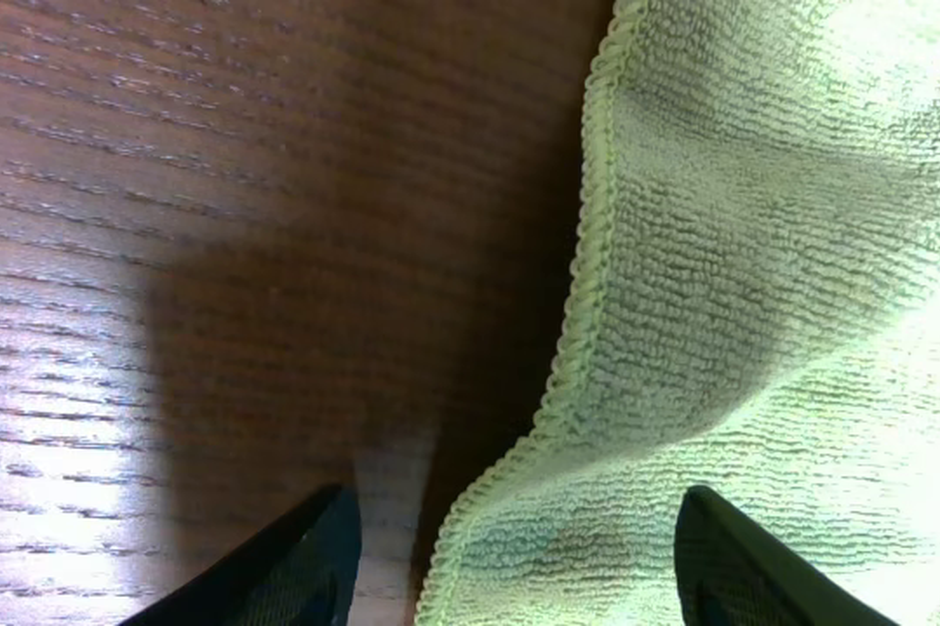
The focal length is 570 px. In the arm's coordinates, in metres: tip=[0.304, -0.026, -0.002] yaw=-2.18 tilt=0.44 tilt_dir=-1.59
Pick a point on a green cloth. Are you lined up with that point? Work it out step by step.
Green cloth: pixel (812, 357)
Spot straight below the gripper: (498, 502)
Error right in the image ≈ 0.066 m
Error up in the image ≈ 0.021 m
Image right, in the arm's axes = (cos(yaw), sin(yaw)) = (cos(-2.18), sin(-2.18)) = (-0.572, -0.820)
Image up, in the arm's axes = (-sin(yaw), cos(yaw)) = (0.820, -0.572)
Move = error right · image right + error up · image up = 0.066 · (-0.572, -0.820) + 0.021 · (0.820, -0.572) = (-0.021, -0.066) m
New position = tip + move = (0.304, -0.026) + (-0.021, -0.066) = (0.283, -0.092) m
Distance to move = √((-0.021)² + (-0.066)²) = 0.069 m
Lined up (within 0.02 m)? 0.069 ≥ 0.02, so no
